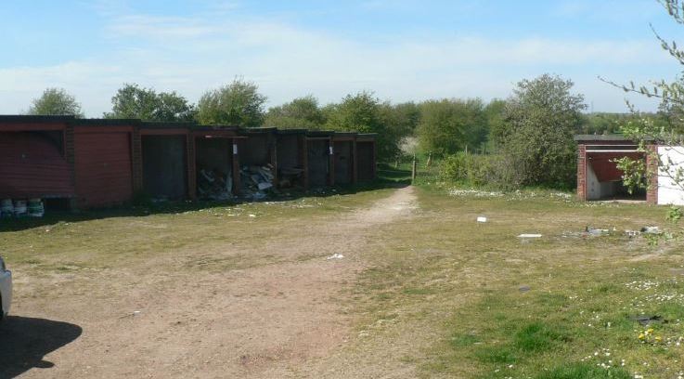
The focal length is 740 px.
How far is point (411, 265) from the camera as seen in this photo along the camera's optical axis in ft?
47.2

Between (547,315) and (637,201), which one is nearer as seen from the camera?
(547,315)

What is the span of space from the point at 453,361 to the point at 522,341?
0.89 metres

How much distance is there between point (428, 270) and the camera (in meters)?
13.8

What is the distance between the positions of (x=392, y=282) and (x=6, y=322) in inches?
238

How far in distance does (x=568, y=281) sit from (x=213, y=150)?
73.2 ft

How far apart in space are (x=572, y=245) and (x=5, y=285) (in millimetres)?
12544

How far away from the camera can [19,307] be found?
1036 centimetres

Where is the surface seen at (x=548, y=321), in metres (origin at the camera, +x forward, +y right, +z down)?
(8.95, 2.50, 1.60)

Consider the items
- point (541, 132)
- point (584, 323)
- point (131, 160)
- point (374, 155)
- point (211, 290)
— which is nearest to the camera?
point (584, 323)

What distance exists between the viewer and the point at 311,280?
12680 millimetres

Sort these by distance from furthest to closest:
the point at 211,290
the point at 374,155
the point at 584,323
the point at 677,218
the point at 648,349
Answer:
the point at 374,155 > the point at 211,290 > the point at 584,323 > the point at 648,349 > the point at 677,218

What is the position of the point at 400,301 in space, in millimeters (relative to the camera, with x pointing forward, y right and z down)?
(11070, 872, 1668)

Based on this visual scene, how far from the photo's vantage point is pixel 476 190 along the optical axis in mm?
34688

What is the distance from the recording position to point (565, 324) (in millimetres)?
8742

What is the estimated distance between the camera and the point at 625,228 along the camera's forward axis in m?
20.6

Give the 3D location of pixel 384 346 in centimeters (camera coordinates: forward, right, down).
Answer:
(839, 48, 178)

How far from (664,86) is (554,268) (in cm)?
888

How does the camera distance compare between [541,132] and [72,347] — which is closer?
[72,347]

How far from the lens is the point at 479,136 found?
75.2 metres

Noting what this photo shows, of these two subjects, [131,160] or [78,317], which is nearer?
[78,317]

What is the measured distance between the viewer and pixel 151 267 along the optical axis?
14078 millimetres

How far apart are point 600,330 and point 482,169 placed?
1097 inches
